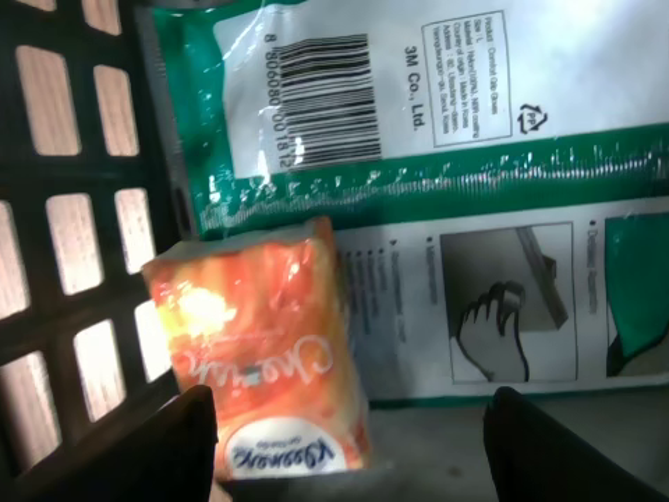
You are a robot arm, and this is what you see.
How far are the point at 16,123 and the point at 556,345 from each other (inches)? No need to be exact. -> 6 inches
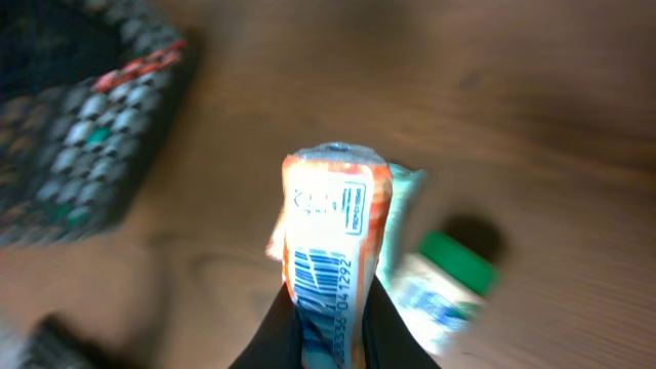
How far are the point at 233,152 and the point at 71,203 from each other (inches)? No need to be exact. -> 9 inches
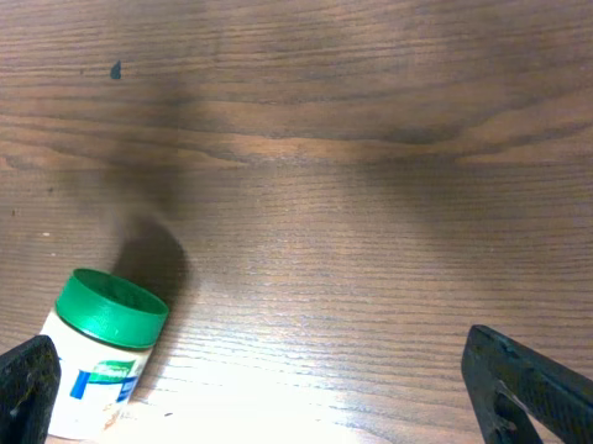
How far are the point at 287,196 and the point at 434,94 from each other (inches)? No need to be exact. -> 5 inches
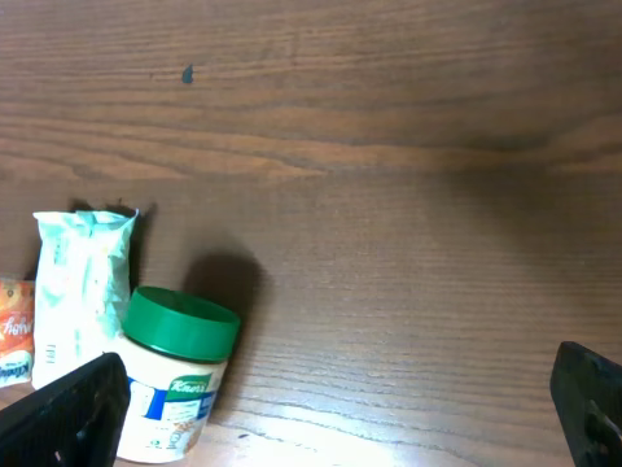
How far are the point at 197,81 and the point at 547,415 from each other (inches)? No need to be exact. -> 13 inches
